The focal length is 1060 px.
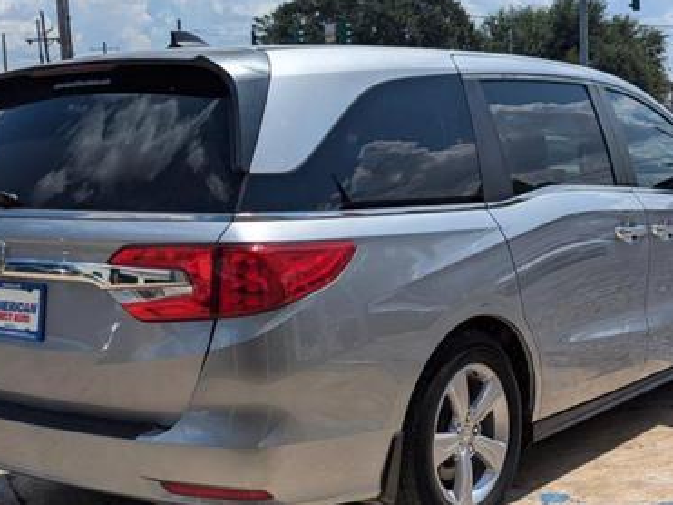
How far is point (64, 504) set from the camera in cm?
460

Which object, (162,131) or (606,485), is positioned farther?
(606,485)

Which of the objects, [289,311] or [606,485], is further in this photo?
[606,485]

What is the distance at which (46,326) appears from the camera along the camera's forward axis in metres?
3.43

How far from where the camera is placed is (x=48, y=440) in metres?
3.41

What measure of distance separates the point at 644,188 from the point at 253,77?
8.01 ft

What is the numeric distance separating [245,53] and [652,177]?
2.52 meters

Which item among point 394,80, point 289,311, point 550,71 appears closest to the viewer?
point 289,311

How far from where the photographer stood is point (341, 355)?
10.9 feet

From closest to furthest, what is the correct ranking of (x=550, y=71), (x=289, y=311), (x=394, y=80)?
(x=289, y=311) → (x=394, y=80) → (x=550, y=71)

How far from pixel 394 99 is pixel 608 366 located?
1.69m

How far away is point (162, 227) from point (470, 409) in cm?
141

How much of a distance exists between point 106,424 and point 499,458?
1581 mm

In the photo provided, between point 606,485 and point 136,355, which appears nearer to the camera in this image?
point 136,355

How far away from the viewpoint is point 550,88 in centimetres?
475

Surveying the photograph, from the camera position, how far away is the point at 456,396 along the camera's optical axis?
3.85m

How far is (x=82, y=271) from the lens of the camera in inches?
130

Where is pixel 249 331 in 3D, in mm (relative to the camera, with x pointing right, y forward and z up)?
(-258, 3155, -235)

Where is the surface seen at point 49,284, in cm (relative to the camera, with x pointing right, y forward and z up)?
(-92, 342, -10)

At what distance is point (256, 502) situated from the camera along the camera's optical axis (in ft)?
10.6

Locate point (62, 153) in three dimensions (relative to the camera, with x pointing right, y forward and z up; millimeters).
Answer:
(-935, 3669, 336)

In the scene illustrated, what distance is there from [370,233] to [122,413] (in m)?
0.98

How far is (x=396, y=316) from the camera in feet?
11.5
